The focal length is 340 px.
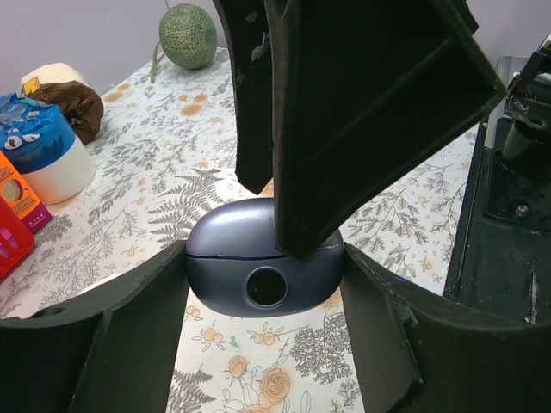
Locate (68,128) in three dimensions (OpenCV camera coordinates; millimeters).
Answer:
(-291, -118, 486)

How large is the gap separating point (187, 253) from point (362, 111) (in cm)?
8.1

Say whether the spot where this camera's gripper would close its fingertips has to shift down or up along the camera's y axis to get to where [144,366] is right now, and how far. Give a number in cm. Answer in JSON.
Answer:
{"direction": "down", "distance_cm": 2.5}

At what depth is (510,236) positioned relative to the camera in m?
0.369

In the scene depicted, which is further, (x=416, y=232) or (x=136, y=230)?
(x=136, y=230)

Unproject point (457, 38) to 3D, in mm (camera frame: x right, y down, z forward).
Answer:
(47, -42, 82)

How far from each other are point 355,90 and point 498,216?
37.6 centimetres

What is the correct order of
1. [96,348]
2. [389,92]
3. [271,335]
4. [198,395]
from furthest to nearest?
[271,335], [198,395], [389,92], [96,348]

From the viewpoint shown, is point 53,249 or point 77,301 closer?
point 77,301

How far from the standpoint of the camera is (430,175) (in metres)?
0.442

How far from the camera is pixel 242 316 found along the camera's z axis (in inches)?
5.25

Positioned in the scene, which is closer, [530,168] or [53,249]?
[530,168]

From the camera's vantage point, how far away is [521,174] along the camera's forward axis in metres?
0.409

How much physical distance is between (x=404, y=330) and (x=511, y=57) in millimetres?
719

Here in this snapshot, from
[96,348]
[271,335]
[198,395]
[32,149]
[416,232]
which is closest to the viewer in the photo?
[96,348]

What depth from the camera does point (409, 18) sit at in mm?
87

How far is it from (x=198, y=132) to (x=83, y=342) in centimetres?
54.7

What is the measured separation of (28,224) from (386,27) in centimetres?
51.5

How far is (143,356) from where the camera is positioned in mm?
92

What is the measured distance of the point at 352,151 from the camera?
10.4 centimetres

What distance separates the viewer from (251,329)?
0.338 m

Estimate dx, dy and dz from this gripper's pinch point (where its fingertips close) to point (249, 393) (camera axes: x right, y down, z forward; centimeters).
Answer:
(-1.6, 14.6, 15.0)

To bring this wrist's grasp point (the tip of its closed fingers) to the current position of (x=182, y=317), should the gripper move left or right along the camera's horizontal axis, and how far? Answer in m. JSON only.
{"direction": "left", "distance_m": 0.033}

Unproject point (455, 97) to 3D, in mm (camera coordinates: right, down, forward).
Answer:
(54, -33, 97)

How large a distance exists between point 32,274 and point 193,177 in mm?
240

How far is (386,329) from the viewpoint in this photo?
0.289ft

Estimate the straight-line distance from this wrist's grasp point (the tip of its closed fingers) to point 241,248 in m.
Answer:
0.028
